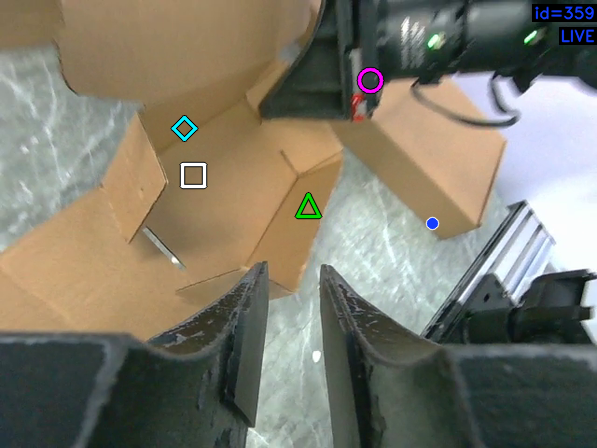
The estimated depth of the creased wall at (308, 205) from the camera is 11 inches.
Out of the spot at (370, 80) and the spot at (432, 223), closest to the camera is the spot at (370, 80).
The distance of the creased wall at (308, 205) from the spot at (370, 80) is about 4 inches.
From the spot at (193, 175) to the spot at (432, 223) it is 13 inches.
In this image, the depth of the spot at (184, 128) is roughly 9 inches.
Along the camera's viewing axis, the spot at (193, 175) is 10 inches out.
